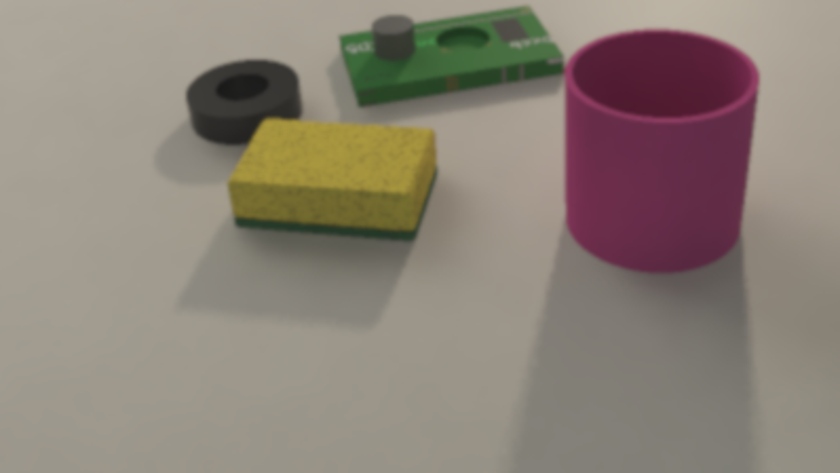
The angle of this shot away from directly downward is 52°.
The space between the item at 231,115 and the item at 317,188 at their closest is 2.3 cm.
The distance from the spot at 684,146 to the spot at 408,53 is 23.9 cm.
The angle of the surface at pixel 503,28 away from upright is 90°.
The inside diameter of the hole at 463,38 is 3.4 cm.
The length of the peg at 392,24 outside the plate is 1.8 cm.
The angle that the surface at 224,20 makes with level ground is 0°.
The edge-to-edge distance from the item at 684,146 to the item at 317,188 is 6.9 cm.
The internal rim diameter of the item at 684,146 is 7.8 cm.
